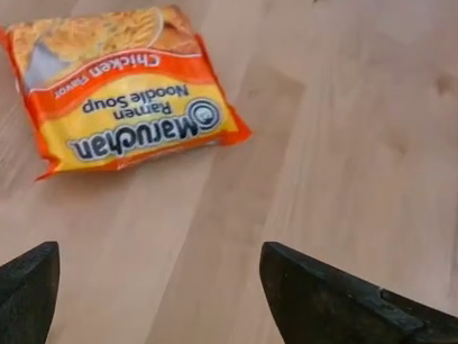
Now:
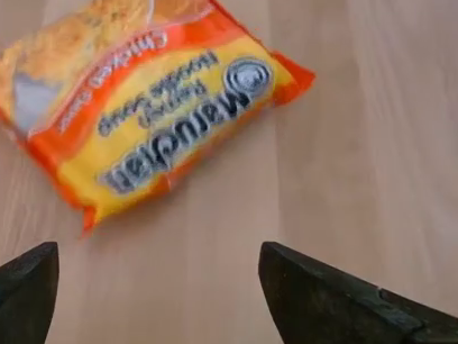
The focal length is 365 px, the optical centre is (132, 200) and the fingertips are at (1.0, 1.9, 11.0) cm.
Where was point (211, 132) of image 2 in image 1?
[162, 142]
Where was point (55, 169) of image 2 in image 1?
[40, 123]
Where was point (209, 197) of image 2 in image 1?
[146, 189]
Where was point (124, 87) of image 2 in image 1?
[113, 84]
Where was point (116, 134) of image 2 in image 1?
[94, 115]
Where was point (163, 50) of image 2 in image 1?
[152, 69]
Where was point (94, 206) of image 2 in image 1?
[58, 161]
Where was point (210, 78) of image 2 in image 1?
[177, 103]
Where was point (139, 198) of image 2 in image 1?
[92, 167]
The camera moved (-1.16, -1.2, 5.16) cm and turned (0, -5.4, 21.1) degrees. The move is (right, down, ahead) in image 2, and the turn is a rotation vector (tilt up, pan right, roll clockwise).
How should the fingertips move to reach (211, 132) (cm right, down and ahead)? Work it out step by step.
Match in image 1: (162, 142)
Lens distortion: small
Corrected for the turn = (162, 142) rotated by (0, 5.4, -21.1) degrees = (173, 128)
Parallax in x = 173 - 211 = -38 px
Pixels from centre = 173 - 132 = 41 px
Depth = (focal length * move right - pixels from centre * move ahead) / parallax = (365 * (-1.16) - 41 * 5.16) / (-38) = (-423.4 - 211.56) / (-38) = -634.96 / (-38) = 16.7 cm
Right of the camera = (x - centre x) * depth / focal length = (211 - 132) * 16.7 / 365 = 3.6 cm
Down from the camera = (y - centre y) * depth / focal length = (132 - 200) * 16.7 / 365 = -3.1 cm
Offset = (right, down, depth) - fingertips = (3.6, -3.1, 16.7) - (1.0, 1.9, 11.0) = (2.6, -5.0, 5.7) cm
Would the fingertips close on that exact spot? no
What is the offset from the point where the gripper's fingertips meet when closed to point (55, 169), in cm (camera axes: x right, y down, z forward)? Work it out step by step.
Match in image 1: (40, 123)
Lens distortion: small
Corrected for the turn = (40, 123) rotated by (0, 5.4, -21.1) degrees = (54, 156)
Parallax in y = 156 - 169 = -13 px
Pixels from centre = 156 - 200 = -44 px
Depth = (focal length * move down - pixels from centre * move ahead) / parallax = (365 * (-1.2) - (-44) * 5.16) / (-13) = (-438 - (-227.04)) / (-13) = -210.96 / (-13) = 16.2 cm
Right of the camera = (x - centre x) * depth / focal length = (55 - 132) * 16.2 / 365 = -3.4 cm
Down from the camera = (y - centre y) * depth / focal length = (169 - 200) * 16.2 / 365 = -1.4 cm
Offset = (right, down, depth) - fingertips = (-3.4, -1.4, 16.2) - (1.0, 1.9, 11.0) = (-4.4, -3.3, 5.2) cm
Would the fingertips close on that exact spot? no
